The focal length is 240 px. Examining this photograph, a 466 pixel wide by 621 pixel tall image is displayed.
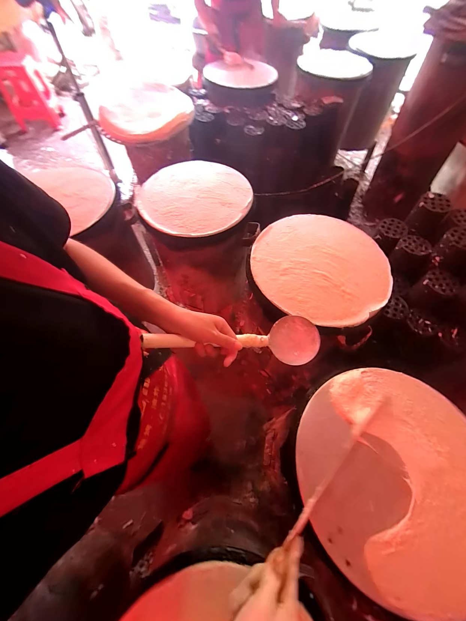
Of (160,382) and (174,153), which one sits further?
(174,153)

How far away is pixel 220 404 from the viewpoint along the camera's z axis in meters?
1.299

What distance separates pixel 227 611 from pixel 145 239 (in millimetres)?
1500

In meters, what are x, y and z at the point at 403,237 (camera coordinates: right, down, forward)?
(0.605, -0.260, 0.858)

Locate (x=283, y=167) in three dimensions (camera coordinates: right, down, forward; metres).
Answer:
(0.256, -0.725, 1.228)

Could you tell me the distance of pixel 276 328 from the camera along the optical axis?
1.604 ft

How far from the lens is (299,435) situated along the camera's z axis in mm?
483

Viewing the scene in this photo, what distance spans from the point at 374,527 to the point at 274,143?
1.433 m

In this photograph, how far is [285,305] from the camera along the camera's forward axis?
1.974 feet

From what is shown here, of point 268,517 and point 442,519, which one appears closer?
point 442,519

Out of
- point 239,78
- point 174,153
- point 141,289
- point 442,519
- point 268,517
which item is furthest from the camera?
point 239,78

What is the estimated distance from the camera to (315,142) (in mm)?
1171

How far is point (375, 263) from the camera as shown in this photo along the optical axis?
25.91 inches

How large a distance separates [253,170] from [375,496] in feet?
4.500

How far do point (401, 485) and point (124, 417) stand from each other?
487 millimetres

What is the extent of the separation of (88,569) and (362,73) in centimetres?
221.4

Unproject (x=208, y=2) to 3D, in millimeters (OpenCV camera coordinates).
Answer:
(-147, -1875, 1467)

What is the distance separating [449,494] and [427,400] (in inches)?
6.36

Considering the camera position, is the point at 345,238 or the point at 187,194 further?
the point at 187,194

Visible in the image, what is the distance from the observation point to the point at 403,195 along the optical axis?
160.0 centimetres

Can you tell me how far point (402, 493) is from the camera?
42.2 cm

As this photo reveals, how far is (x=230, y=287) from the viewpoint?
1.017 meters

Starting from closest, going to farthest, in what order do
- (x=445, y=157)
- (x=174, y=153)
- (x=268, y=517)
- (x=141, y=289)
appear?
(x=141, y=289), (x=268, y=517), (x=174, y=153), (x=445, y=157)
